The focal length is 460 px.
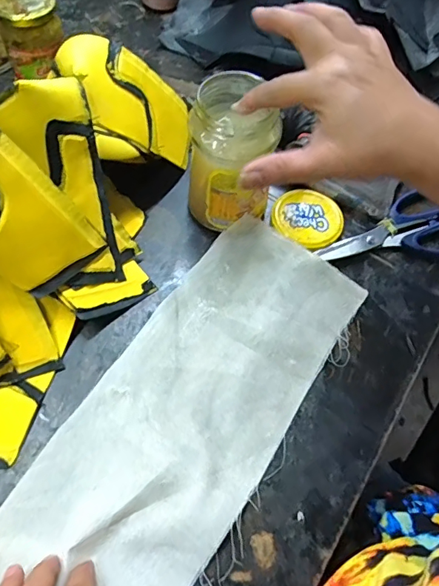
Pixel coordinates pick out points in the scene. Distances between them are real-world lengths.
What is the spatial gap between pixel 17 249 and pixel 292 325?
0.24m

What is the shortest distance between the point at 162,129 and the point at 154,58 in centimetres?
18.3

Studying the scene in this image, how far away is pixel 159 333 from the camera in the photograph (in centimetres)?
40.7

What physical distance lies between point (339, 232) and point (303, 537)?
0.907 ft

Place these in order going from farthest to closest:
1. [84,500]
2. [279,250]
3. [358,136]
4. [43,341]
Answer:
[279,250] → [43,341] → [84,500] → [358,136]

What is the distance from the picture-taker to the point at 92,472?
0.35 m

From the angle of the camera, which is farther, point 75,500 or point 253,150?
point 253,150

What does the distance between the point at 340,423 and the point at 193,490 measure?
5.07 inches

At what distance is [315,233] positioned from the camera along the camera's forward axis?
1.508ft

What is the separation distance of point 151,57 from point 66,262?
34.7 centimetres

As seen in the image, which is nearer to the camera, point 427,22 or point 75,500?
point 75,500

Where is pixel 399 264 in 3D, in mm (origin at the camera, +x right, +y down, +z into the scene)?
(177, -28, 458)

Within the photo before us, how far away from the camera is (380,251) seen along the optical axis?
1.514 ft

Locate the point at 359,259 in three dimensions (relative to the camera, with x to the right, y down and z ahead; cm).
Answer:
(13.7, -3.2, 45.4)

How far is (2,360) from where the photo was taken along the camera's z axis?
365 millimetres

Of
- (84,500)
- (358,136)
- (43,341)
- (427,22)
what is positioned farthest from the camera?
(427,22)

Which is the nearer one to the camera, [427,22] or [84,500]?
[84,500]

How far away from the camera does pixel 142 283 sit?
16.81 inches

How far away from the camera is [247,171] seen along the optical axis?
32.3 centimetres

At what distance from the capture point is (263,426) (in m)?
0.37

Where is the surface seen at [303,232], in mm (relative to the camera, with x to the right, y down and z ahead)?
(83, -60, 459)

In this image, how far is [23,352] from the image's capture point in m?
0.37

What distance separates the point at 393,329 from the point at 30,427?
0.32 m
